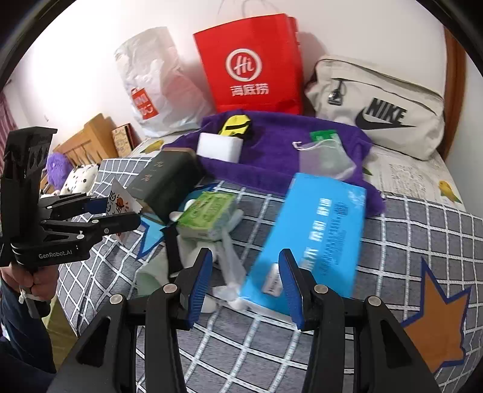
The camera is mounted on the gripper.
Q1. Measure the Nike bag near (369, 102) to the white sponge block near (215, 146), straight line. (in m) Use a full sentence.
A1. The actual distance between the Nike bag near (369, 102) and the white sponge block near (215, 146) is close to 0.319 m.

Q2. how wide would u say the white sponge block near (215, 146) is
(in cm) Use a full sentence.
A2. The breadth of the white sponge block near (215, 146) is about 4.2 cm.

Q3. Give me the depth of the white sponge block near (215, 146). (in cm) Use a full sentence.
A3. Relative to the camera, the white sponge block near (215, 146) sits at a depth of 30.6 cm.

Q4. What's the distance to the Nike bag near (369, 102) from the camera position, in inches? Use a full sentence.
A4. Along the camera's viewing axis, the Nike bag near (369, 102) is 10.5 in out.

